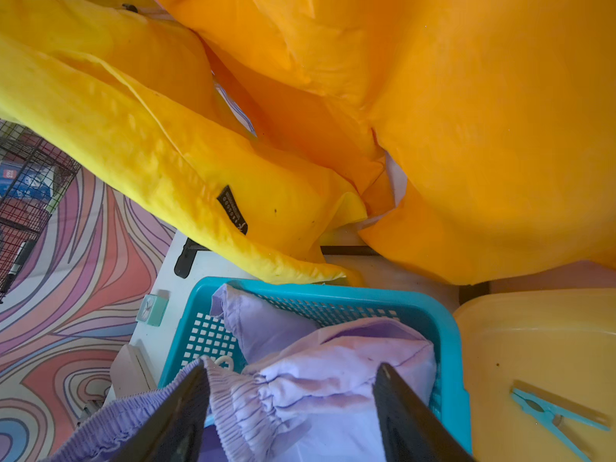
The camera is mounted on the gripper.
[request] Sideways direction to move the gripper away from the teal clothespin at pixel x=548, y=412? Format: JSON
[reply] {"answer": "left"}
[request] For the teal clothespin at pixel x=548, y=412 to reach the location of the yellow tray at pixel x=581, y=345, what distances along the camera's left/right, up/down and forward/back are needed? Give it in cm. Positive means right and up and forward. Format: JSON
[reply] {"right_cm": 3.9, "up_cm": 4.9, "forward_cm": 1.0}
